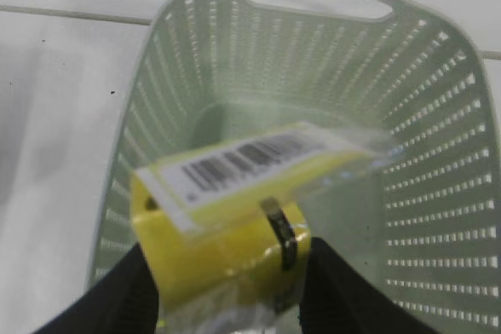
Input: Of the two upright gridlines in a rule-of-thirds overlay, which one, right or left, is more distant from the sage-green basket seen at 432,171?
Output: left
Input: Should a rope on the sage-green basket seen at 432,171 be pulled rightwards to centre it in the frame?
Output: no
